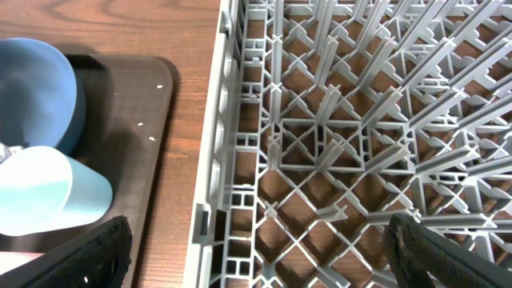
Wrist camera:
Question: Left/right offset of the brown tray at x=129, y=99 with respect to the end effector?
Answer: 16.5 cm left to line up with the brown tray at x=129, y=99.

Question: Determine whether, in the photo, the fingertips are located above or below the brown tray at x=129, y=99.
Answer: In the photo, the fingertips are below the brown tray at x=129, y=99.

